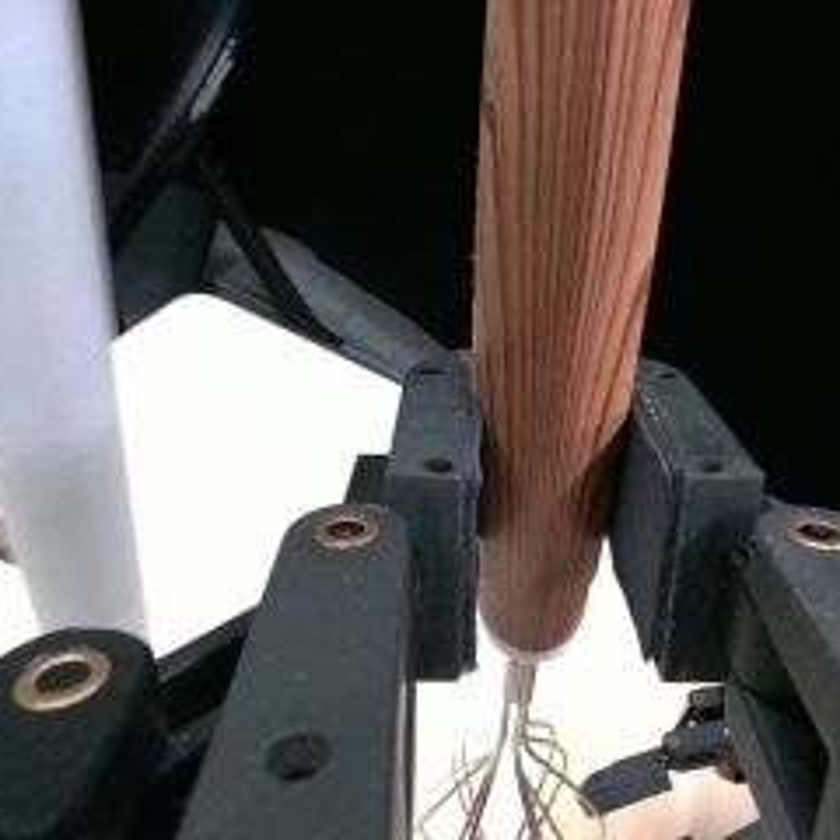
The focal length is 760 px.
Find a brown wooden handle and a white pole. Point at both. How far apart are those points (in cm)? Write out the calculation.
Brown wooden handle: at (575, 285), depth ≈ 8.4 cm
White pole: at (15, 316), depth ≈ 8.7 cm
Gap across the image ≈ 6.4 cm
Depth gap = 8.7 - 8.4 = 0.3 cm
Straight-line distance = √(gap across the image² + depth gap²) = √(6.4² + 0.3²) = 6.4 cm
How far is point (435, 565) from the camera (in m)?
0.084
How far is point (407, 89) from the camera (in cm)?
128.6
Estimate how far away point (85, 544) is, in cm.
11.4
